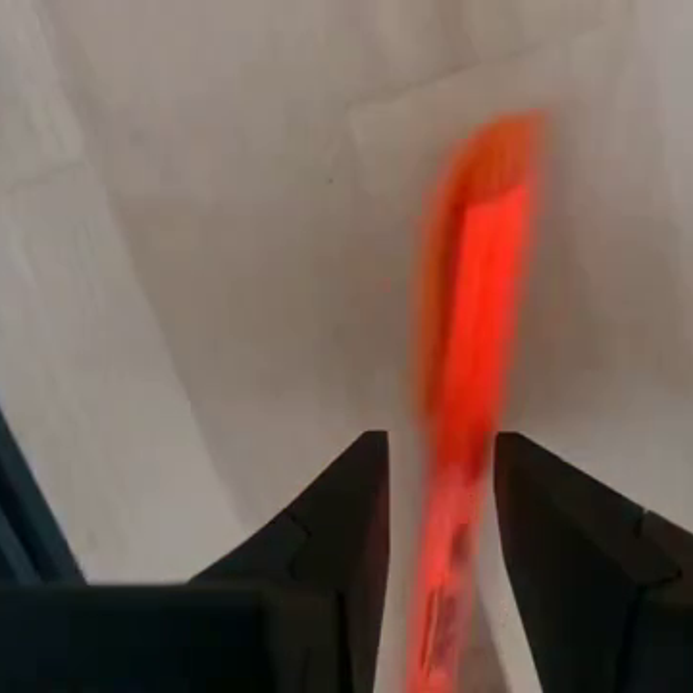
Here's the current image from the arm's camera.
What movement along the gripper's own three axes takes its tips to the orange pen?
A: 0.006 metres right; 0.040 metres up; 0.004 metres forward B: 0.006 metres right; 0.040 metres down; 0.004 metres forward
A
